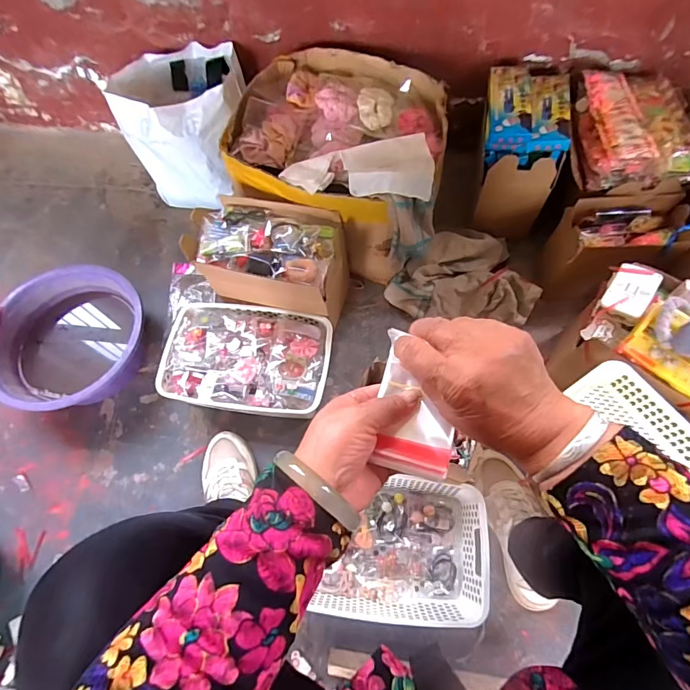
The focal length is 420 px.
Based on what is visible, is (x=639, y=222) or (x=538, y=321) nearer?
(x=639, y=222)

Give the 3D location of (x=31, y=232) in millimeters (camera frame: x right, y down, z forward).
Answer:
(-740, -265, 990)

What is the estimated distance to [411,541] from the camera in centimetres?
70.2

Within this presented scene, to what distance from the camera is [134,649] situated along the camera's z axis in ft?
0.79

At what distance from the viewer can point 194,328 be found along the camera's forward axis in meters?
0.78

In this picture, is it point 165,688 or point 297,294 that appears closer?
point 165,688

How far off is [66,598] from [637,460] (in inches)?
15.19

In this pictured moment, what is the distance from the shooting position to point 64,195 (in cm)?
103.7

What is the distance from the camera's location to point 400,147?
27.27 inches

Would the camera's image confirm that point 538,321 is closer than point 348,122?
No

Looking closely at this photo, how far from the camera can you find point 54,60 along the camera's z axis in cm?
93.2

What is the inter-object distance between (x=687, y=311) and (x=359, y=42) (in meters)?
0.76

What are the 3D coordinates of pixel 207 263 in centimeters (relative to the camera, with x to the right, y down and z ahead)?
(-23.4, -13.8, 71.3)

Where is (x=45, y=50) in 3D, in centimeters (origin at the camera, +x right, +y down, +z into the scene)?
(-65.2, -63.9, 91.2)

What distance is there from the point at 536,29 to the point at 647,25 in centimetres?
19.8

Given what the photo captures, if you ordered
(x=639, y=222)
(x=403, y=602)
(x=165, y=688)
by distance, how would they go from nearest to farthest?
(x=165, y=688) → (x=403, y=602) → (x=639, y=222)

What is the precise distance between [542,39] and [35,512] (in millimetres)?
1300

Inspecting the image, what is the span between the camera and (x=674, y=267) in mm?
760

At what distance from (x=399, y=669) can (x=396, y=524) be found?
13.04 inches

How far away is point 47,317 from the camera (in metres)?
0.85

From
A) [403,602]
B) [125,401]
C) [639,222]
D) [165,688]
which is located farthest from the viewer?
[125,401]

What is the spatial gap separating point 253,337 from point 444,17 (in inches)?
27.40

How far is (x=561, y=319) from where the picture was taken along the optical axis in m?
0.85
